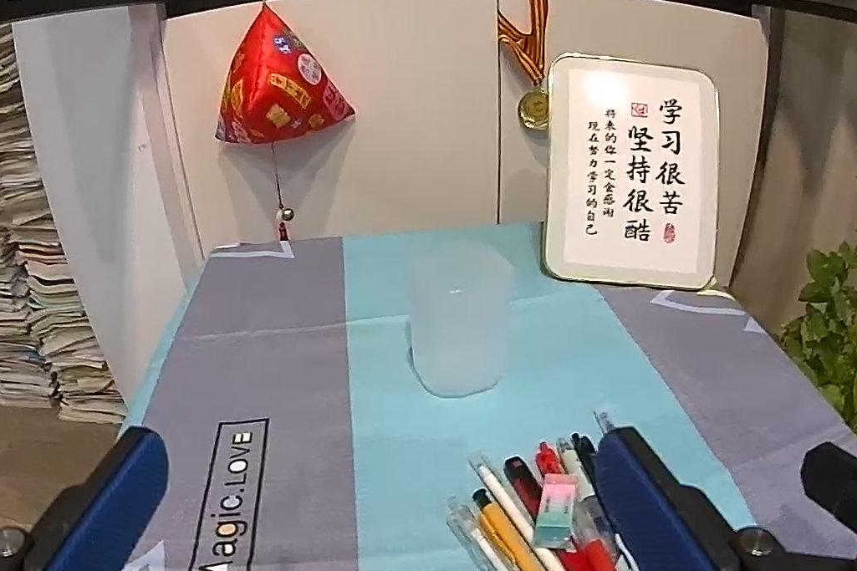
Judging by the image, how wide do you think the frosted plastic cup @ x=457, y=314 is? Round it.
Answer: Just about 0.07 m.
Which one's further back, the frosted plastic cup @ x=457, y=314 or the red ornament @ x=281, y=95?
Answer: The red ornament, I'd say.
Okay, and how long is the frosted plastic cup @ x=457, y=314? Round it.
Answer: It measures roughly 0.12 m.
